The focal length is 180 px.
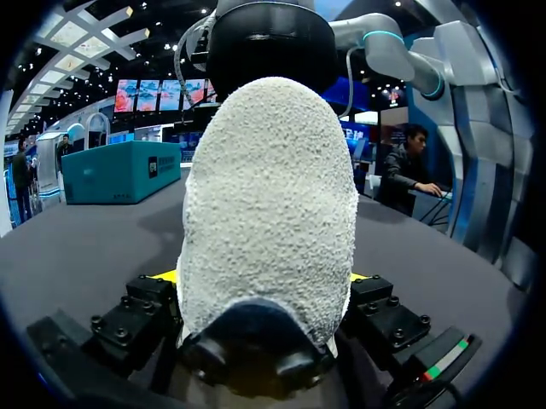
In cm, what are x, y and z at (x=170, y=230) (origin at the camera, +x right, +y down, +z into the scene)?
(-13.8, 3.8, 22.9)

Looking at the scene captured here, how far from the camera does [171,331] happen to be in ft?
0.185

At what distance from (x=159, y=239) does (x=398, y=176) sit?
1.374 metres

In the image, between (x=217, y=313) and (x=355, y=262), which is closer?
(x=217, y=313)

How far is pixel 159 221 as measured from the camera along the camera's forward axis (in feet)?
0.840

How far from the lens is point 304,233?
51 millimetres

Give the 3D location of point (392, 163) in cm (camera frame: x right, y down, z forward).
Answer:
(97.4, -31.8, 113.2)

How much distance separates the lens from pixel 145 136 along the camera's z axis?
13.778ft

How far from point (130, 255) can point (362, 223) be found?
1.140 ft

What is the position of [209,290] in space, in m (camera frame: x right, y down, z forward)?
(-0.018, 0.027, 0.050)

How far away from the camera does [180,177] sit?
0.650 m

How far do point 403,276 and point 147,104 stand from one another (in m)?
6.041

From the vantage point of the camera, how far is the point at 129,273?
0.415 ft

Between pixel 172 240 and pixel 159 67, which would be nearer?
pixel 172 240

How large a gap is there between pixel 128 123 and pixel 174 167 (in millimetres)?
5559

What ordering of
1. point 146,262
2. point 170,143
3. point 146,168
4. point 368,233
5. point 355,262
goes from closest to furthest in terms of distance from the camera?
point 146,262, point 355,262, point 368,233, point 146,168, point 170,143

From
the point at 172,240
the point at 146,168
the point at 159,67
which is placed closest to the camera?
the point at 172,240

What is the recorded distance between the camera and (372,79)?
287.3 cm

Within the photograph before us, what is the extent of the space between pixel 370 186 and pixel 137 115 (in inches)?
234.02

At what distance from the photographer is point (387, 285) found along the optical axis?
0.061 meters

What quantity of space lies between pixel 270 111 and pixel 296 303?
0.201 feet

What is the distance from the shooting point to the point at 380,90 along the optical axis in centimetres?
312.6

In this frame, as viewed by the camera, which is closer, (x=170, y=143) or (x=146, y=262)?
(x=146, y=262)
